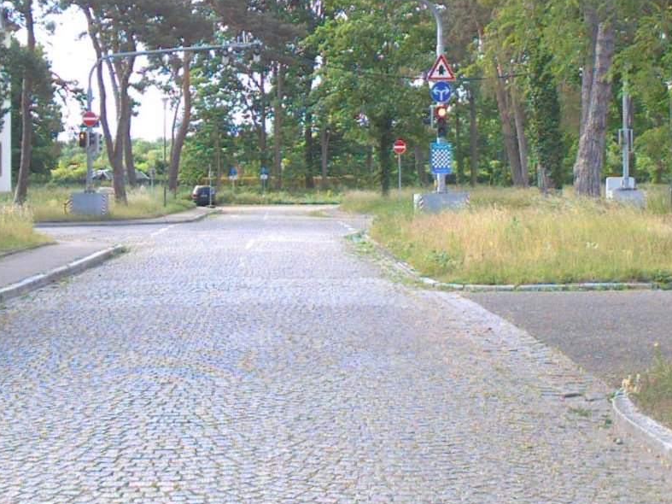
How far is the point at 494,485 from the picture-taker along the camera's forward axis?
712 cm

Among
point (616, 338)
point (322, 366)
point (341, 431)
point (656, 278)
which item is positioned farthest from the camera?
point (656, 278)

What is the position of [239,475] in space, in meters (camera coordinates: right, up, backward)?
(-0.50, -1.11, -7.25)

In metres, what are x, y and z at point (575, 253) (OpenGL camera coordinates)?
(3.69, -0.01, -21.35)

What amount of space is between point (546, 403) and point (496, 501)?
3286 mm

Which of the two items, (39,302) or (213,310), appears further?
(39,302)

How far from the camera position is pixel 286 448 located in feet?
26.0

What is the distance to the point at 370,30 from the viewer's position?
66561 mm

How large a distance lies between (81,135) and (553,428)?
49163mm

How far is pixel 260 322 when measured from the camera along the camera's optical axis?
48.5 feet

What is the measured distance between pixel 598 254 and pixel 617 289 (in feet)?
7.08

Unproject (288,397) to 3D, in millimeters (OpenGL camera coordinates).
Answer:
(-343, -984, -9847)

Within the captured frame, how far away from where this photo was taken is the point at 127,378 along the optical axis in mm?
10684

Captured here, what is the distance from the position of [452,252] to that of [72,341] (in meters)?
10.8

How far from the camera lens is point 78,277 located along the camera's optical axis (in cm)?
2378

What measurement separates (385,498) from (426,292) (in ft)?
43.2

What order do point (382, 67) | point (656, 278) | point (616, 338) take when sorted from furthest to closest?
point (382, 67) > point (656, 278) > point (616, 338)

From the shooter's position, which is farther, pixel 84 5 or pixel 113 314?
pixel 84 5

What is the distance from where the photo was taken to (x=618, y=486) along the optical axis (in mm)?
7235

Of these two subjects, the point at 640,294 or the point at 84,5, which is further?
the point at 84,5

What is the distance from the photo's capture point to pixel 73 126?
5908 centimetres

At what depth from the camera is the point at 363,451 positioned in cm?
790

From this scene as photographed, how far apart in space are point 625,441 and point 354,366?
334 centimetres
